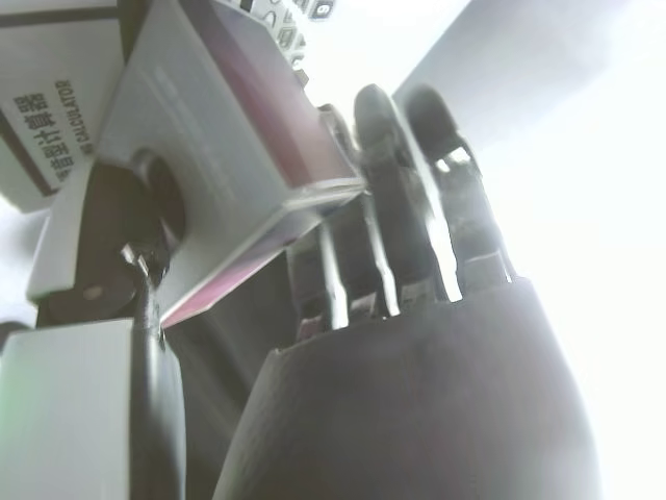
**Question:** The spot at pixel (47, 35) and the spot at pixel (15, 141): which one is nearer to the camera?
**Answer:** the spot at pixel (47, 35)

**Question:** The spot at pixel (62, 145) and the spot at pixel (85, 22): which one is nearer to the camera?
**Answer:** the spot at pixel (85, 22)

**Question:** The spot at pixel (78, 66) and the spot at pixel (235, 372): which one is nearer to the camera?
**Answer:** the spot at pixel (78, 66)

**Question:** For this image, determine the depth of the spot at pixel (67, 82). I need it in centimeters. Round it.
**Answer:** 10 cm

